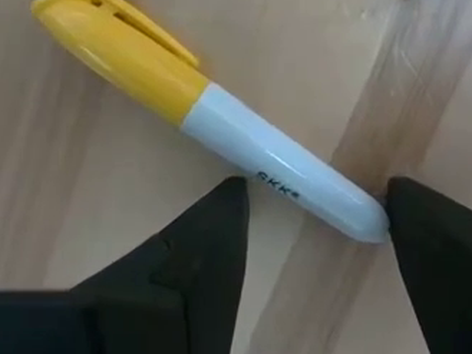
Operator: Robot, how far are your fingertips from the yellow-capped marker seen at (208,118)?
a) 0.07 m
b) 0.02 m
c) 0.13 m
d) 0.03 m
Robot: d
